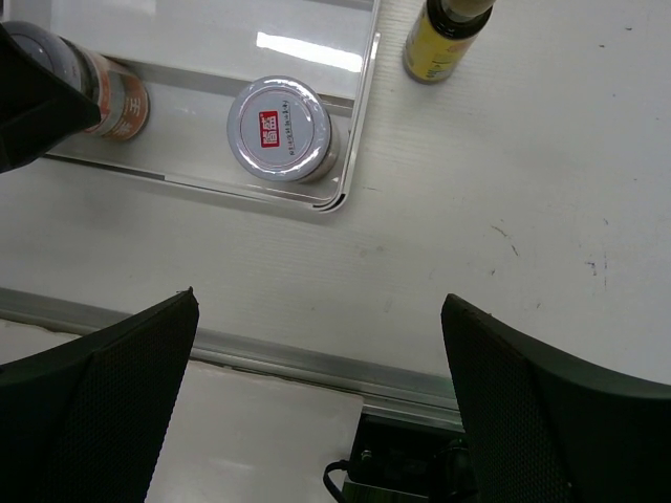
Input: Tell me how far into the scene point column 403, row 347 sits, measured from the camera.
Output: 37.6 cm.
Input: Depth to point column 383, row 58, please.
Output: 32.8 cm.
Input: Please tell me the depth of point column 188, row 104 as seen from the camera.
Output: 34.0 cm.
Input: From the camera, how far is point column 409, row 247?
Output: 35.8 cm.
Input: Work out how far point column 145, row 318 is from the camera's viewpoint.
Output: 11.5 cm.
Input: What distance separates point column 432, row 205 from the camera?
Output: 34.9 cm.
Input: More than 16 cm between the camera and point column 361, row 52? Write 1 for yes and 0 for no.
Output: 1
